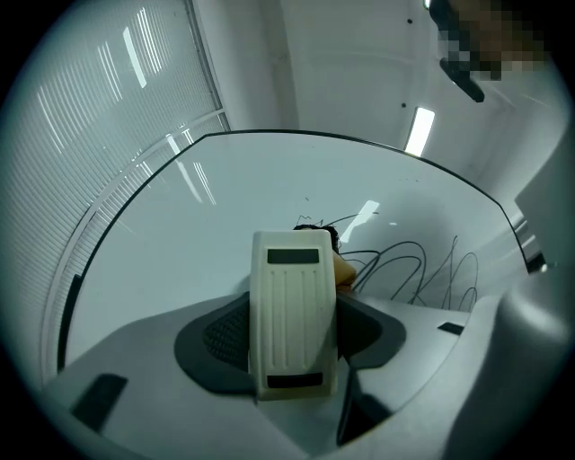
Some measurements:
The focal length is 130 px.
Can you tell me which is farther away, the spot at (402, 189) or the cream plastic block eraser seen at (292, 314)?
Looks like the spot at (402, 189).
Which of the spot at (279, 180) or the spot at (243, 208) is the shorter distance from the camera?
the spot at (243, 208)
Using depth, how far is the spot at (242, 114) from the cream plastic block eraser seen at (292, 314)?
Approximately 148.9 cm.
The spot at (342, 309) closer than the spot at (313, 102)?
Yep
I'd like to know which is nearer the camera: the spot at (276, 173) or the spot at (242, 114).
The spot at (276, 173) is closest.
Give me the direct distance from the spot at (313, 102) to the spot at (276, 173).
Straight line: 183.8 cm.
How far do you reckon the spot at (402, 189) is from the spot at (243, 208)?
Approximately 25.6 cm.
